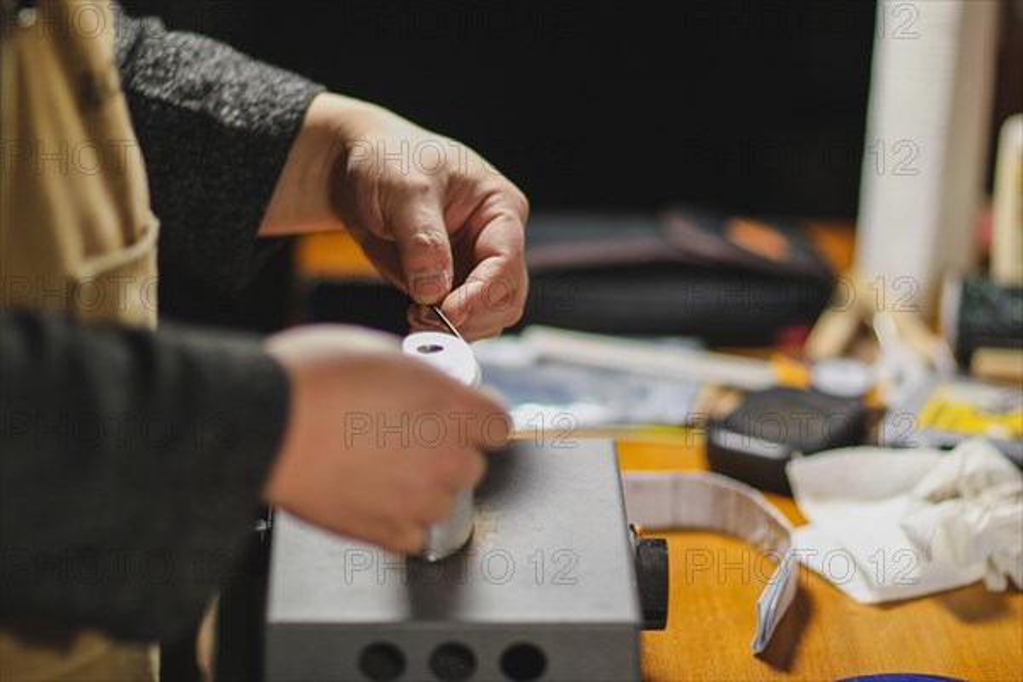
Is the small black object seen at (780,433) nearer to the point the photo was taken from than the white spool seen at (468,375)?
no
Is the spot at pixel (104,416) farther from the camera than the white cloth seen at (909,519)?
no
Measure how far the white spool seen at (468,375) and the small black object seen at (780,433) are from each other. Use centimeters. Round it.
~38 centimeters
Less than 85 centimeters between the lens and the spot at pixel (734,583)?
no
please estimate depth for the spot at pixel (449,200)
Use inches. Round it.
~45 inches
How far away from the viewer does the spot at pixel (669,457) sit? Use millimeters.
~1286 millimeters
